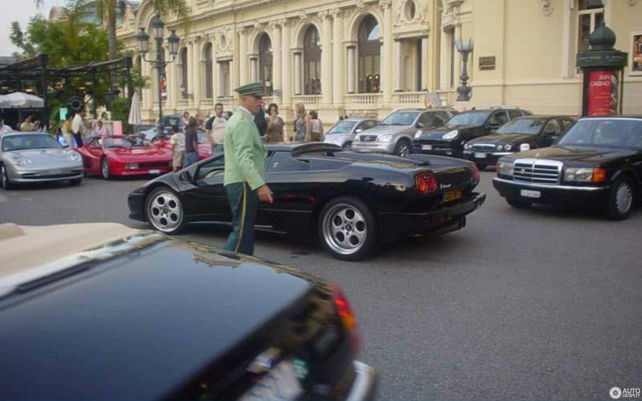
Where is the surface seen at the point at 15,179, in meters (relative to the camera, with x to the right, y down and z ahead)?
(-7.18, -0.51, 15.80)

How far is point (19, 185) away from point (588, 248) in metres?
13.5

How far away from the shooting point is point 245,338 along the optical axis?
7.54 feet

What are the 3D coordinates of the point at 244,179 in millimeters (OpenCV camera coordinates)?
(-718, -200, 6320)

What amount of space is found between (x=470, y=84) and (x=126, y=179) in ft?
58.8

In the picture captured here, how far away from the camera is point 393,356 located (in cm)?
473

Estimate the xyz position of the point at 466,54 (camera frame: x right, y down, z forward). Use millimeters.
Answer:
(6388, -6427, 29547)

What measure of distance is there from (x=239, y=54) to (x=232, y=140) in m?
44.8

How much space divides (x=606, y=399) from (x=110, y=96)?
28.2 metres

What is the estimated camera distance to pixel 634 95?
80.6ft

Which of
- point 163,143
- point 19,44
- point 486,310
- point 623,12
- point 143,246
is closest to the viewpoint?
point 143,246

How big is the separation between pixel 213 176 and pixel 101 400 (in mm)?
7103

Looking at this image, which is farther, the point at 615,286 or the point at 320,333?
the point at 615,286

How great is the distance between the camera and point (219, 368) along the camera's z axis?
2135mm

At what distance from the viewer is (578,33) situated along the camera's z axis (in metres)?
26.5

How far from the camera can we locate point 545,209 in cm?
1106

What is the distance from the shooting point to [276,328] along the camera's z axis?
246cm

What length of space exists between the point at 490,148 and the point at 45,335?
630 inches

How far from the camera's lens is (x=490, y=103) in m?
28.2

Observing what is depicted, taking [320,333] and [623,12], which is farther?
[623,12]

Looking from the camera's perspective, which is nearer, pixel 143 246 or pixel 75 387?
pixel 75 387

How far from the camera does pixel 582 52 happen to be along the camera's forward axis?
810 inches

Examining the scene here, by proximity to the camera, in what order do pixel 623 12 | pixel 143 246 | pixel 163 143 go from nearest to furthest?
pixel 143 246, pixel 163 143, pixel 623 12
